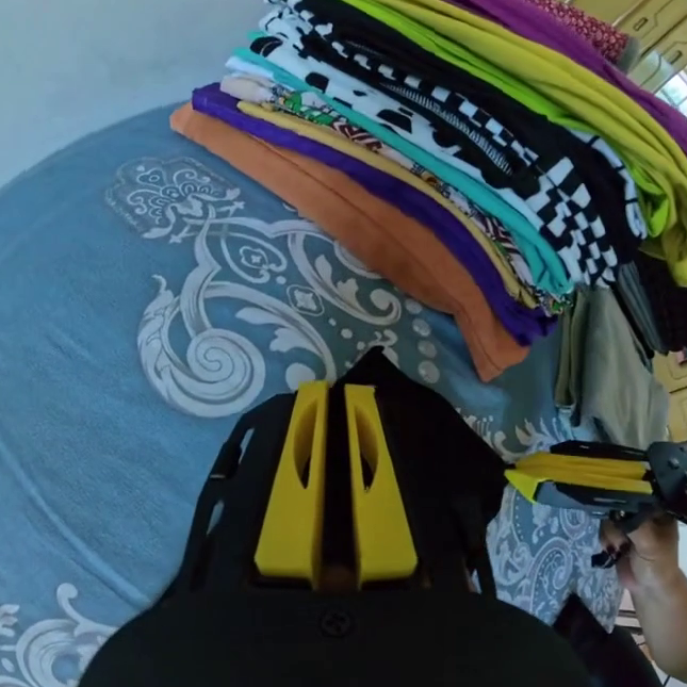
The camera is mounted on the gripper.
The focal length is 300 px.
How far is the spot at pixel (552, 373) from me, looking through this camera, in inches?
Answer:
19.6 inches
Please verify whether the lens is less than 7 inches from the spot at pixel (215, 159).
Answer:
no
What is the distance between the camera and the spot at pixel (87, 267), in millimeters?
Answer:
277 millimeters
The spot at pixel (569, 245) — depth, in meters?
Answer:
0.246 meters
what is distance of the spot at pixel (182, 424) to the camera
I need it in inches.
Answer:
10.1 inches
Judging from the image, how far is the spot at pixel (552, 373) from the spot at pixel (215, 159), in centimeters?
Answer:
70.1 centimeters
